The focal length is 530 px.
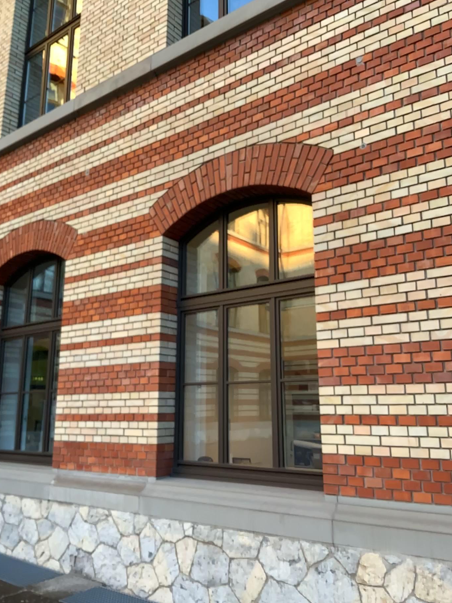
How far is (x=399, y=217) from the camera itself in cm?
387

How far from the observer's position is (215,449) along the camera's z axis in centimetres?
481

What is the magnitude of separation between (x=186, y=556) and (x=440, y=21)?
15.2ft

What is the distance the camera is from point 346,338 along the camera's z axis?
157 inches

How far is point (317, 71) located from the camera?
4.58 metres

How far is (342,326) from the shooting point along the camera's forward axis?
4.02 m

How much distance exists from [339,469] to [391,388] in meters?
0.72

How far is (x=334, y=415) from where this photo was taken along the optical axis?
12.9 ft

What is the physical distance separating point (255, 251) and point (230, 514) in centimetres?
229

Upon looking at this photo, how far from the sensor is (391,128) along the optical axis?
401 centimetres

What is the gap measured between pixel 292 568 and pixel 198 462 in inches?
53.0

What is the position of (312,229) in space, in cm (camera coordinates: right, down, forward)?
(70, -58, 429)

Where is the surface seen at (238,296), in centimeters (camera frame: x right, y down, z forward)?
(11, -5, 489)

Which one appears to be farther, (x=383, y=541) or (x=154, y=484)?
(x=154, y=484)

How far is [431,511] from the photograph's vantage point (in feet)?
11.0

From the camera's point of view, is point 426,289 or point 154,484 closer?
point 426,289

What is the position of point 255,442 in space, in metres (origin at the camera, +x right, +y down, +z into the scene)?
(0.26, 1.24, 4.67)

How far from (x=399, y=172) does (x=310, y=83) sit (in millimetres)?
1296

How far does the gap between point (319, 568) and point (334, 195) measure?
9.10 ft

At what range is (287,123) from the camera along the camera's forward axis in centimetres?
466
